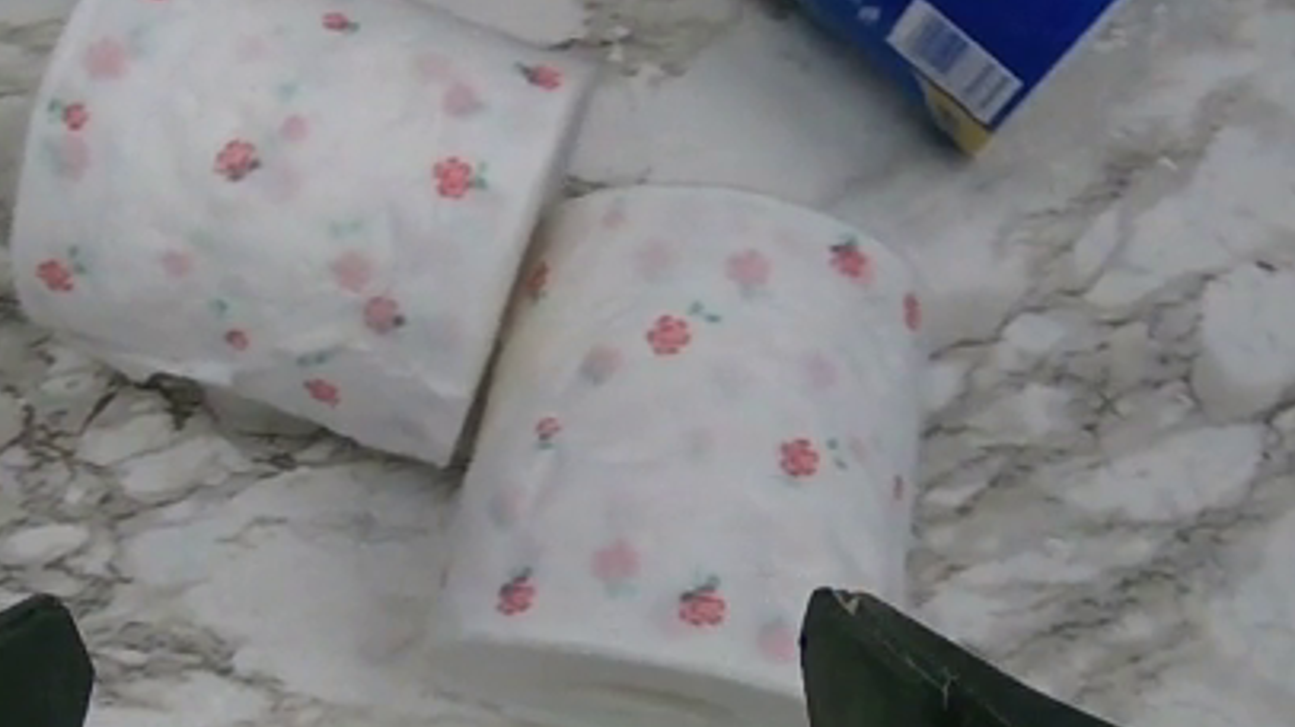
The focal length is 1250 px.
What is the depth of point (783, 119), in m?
0.416
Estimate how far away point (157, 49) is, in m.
0.278
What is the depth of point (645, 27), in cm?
42.0
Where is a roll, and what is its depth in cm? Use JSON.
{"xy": [291, 170], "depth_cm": 27.8}
